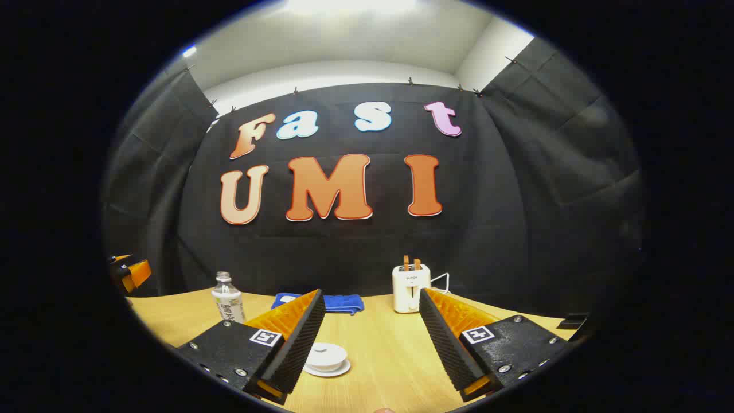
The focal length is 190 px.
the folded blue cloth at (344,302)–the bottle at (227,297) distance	18.8 inches
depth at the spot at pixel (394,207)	30.5 inches
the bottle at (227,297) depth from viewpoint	8.1 inches
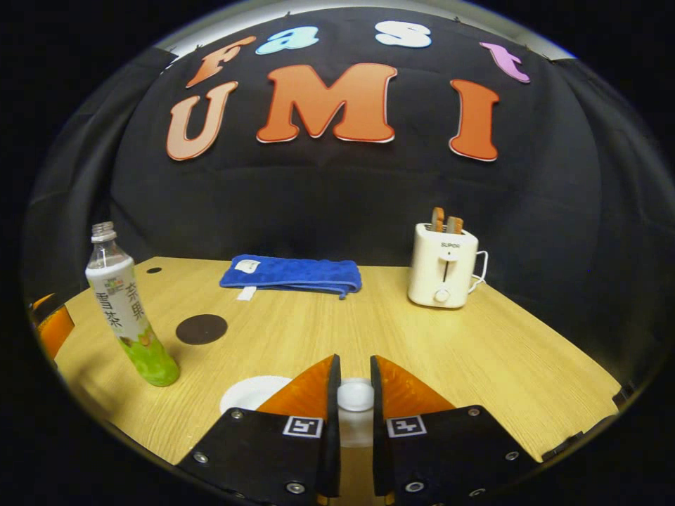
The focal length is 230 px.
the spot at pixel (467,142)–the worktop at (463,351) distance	24.2 inches
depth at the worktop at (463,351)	10.2 inches
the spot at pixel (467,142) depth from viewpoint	19.5 inches
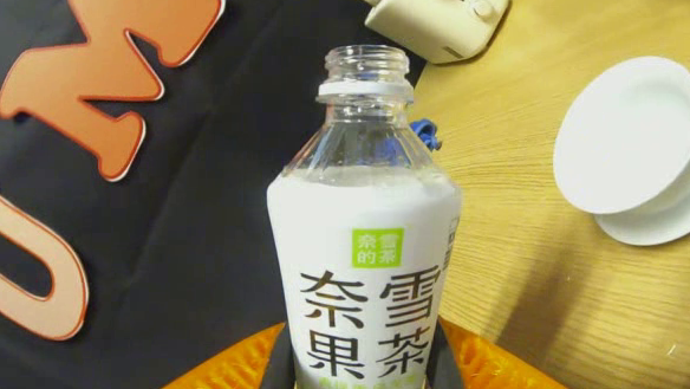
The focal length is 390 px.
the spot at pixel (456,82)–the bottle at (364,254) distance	21.5 inches
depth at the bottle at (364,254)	3.6 inches
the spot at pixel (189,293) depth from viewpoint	23.2 inches
